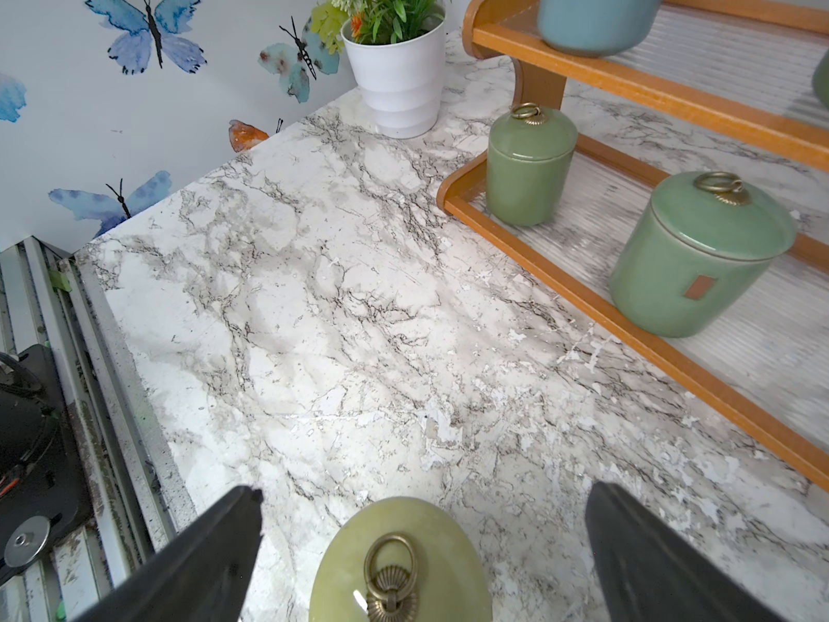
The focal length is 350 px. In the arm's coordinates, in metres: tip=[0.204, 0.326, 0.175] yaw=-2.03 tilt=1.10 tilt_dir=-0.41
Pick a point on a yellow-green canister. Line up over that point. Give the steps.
Yellow-green canister: at (399, 565)
Going straight down, the gripper lands at: (436, 537)
Gap right in the picture ~ -0.015 m
Gap up in the picture ~ -0.010 m
Picture right, in the arm's axes = (cos(yaw), sin(yaw)) = (cos(-2.03), sin(-2.03)) = (-0.443, -0.896)
Picture up, in the arm's axes = (-sin(yaw), cos(yaw)) = (0.896, -0.443)
Move = gap right * picture right + gap up * picture up = -0.015 * (-0.443, -0.896) + (-0.010) * (0.896, -0.443) = (-0.002, 0.018) m
Target = tip + move = (0.204, 0.326) + (-0.002, 0.018) = (0.202, 0.344) m
Distance to move = sqrt((-0.002)**2 + 0.018**2) = 0.018 m
Lined up to begin with (within 0.02 m)? 0.018 < 0.02, so yes
